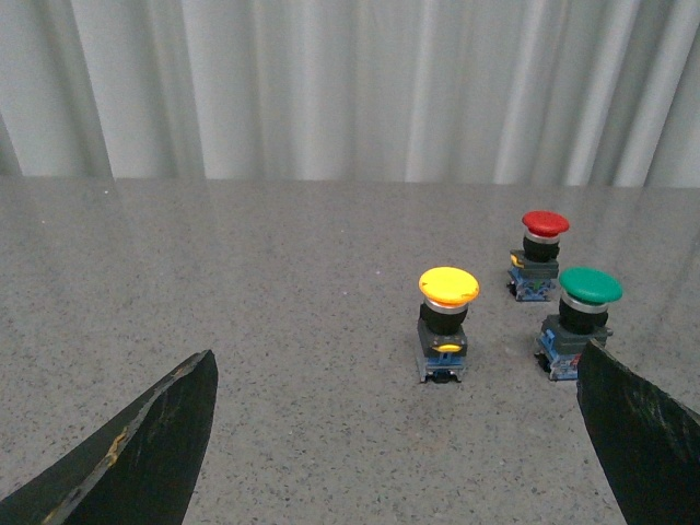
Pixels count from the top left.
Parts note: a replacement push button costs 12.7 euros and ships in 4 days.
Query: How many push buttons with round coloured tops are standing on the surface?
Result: Three
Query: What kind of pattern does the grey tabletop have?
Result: Fine speckles
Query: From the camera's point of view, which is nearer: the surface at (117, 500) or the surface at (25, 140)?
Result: Closer: the surface at (117, 500)
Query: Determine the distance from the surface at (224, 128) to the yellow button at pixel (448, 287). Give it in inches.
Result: roughly 20.3 inches
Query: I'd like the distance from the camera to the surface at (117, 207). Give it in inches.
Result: I'd say 23.7 inches.
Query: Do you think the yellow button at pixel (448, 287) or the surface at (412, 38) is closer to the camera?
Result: Looks like the yellow button at pixel (448, 287).
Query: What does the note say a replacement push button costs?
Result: A replacement push button costs 12.7 euros.
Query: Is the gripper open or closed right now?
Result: The gripper is open, with a wide gap between its two dark fingers.
